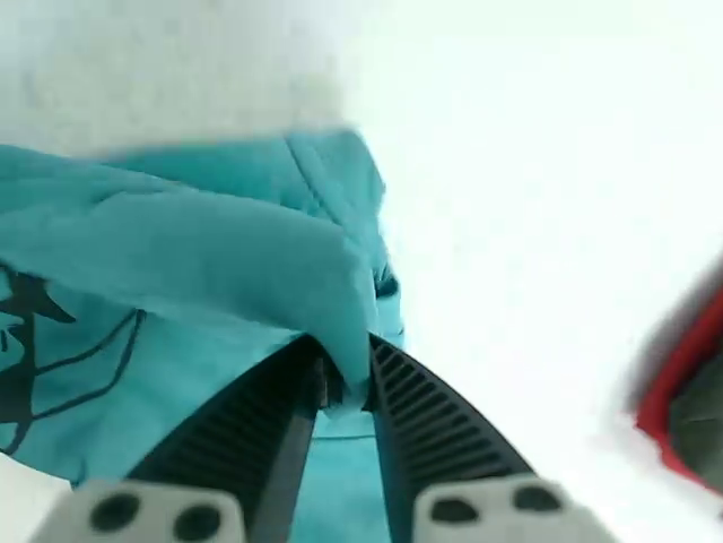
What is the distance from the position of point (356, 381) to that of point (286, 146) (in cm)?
10.9

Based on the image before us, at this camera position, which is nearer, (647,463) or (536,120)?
(536,120)

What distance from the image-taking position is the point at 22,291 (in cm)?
19.9

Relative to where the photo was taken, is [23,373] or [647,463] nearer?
[23,373]

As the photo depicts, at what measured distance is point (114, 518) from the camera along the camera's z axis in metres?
0.07

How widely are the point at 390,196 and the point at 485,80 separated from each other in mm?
59

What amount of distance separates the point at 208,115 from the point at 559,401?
0.20 meters

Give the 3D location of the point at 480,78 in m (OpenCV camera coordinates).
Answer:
(0.042, -0.076, 0.202)

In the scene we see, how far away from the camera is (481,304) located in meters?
0.23

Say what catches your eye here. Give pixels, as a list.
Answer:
- teal shirt [205,260]

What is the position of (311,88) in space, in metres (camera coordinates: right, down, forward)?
(-0.025, -0.073, 0.202)

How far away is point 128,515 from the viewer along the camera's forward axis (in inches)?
2.85

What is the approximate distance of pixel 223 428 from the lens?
96 millimetres

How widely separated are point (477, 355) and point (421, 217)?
0.227 feet

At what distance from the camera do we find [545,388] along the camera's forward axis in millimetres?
239

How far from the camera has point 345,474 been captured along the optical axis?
0.24m

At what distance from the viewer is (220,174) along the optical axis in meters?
0.20
